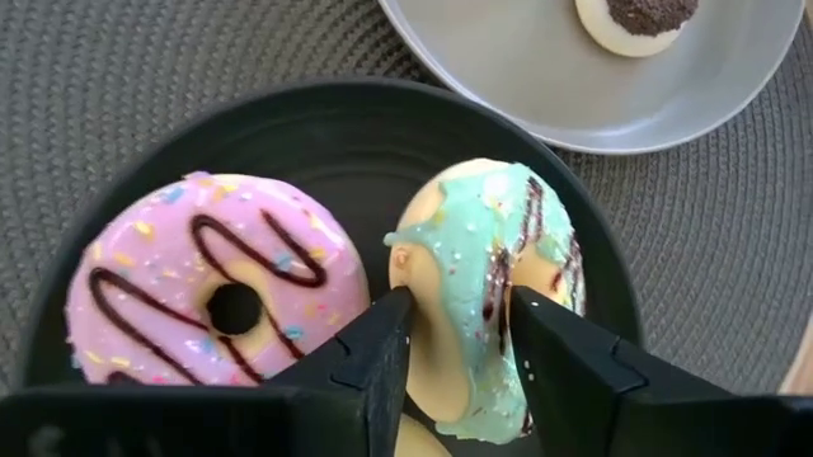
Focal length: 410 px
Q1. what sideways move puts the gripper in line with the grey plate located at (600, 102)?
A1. Right: 7cm

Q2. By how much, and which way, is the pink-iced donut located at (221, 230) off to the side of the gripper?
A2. Left: 6cm

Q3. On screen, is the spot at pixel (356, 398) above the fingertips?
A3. No

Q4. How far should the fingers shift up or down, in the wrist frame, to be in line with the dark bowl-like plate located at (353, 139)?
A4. Up: 4cm

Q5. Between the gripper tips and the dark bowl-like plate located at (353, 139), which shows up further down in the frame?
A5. The gripper tips

